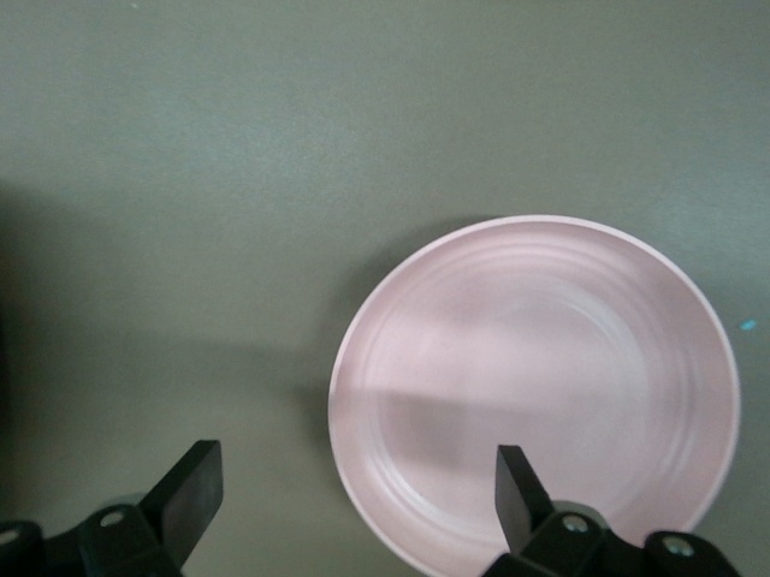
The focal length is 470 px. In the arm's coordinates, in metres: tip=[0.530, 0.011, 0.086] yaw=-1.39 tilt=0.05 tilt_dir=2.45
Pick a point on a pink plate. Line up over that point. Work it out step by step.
Pink plate: pixel (549, 335)
Spot straight below the gripper: (375, 391)
Gap right in the picture: about 0.093 m
Gap up in the picture: about 0.028 m
Picture right, in the arm's axes = (cos(yaw), sin(yaw)) = (cos(-1.39), sin(-1.39)) = (0.180, -0.984)
Picture up, in the arm's axes = (-sin(yaw), cos(yaw)) = (0.984, 0.180)
Move = gap right * picture right + gap up * picture up = 0.093 * (0.180, -0.984) + 0.028 * (0.984, 0.180) = (0.044, -0.086) m
Target = tip + move = (0.530, 0.011) + (0.044, -0.086) = (0.574, -0.075) m
Distance to move = sqrt(0.044^2 + (-0.086)^2) = 0.097 m
Already lined up (within 0.02 m)? 0.097 >= 0.02, so no
